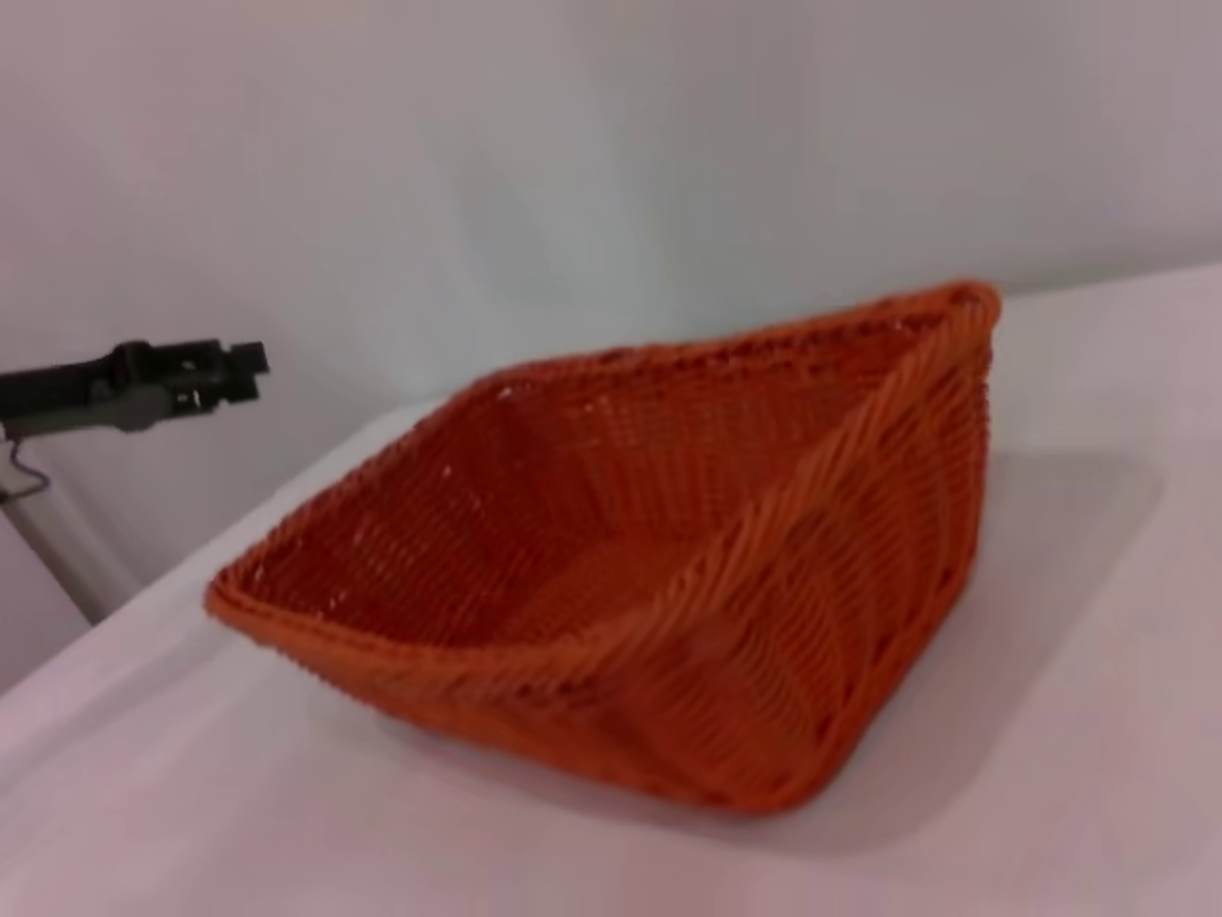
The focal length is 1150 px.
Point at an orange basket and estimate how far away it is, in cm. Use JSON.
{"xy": [642, 568], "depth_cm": 48.5}
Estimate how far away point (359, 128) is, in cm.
82.1
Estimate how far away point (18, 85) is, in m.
1.050
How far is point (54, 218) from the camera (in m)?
1.150
